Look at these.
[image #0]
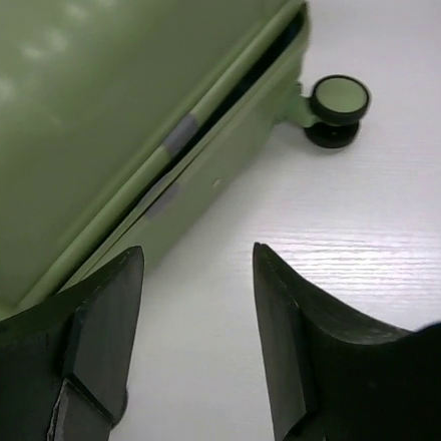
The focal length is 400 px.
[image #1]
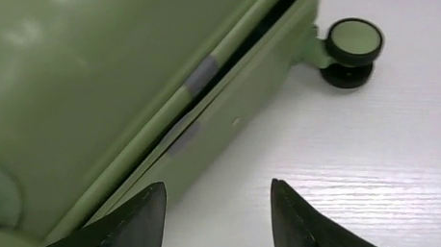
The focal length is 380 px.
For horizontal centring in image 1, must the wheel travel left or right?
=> Left.
